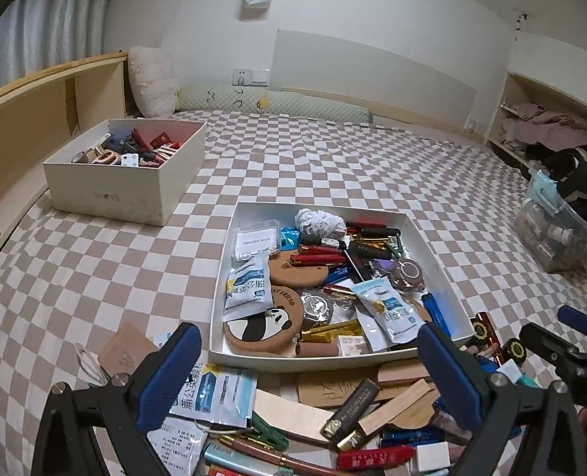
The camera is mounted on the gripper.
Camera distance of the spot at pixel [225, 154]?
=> I'd estimate 663 millimeters.
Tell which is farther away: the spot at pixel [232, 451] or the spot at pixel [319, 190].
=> The spot at pixel [319, 190].
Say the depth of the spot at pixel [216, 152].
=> Around 674 millimeters.
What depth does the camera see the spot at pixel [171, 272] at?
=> About 342 millimeters from the camera.
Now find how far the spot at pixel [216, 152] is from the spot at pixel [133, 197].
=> Close to 343 millimeters.
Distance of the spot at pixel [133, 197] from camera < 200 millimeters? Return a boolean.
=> false
